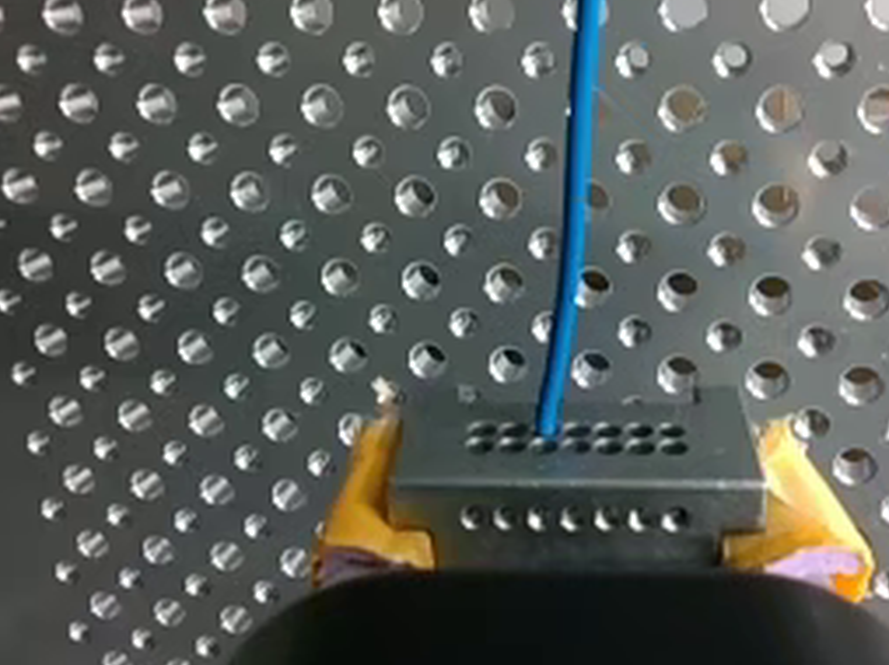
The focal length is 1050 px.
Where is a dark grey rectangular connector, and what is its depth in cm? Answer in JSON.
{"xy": [621, 498], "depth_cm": 11.4}
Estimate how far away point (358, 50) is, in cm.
23.1
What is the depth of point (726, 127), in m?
0.22
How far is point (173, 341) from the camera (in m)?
0.26
